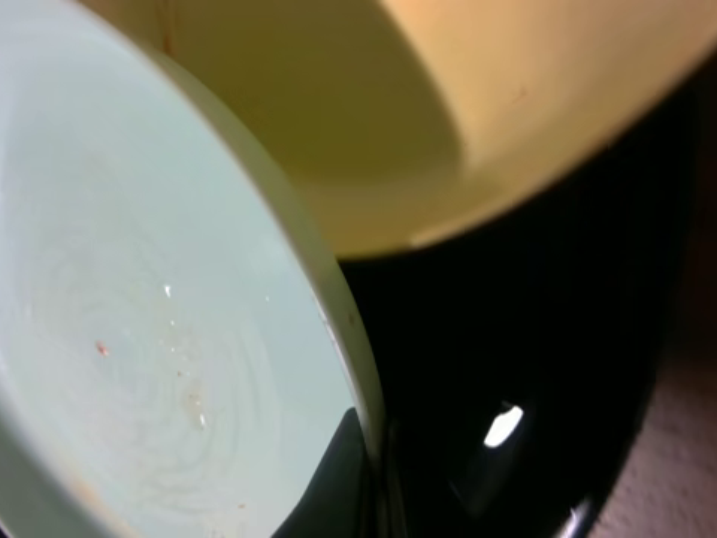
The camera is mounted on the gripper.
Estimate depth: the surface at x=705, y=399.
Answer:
roughly 92 millimetres
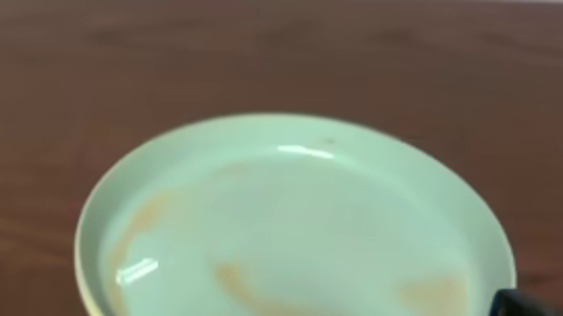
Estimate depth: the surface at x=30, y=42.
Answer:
roughly 488 millimetres
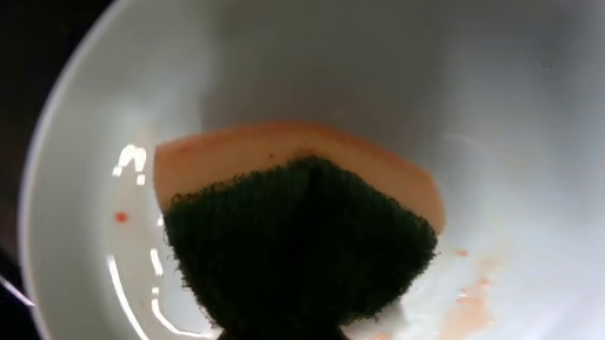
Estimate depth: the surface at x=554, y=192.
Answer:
roughly 105 millimetres
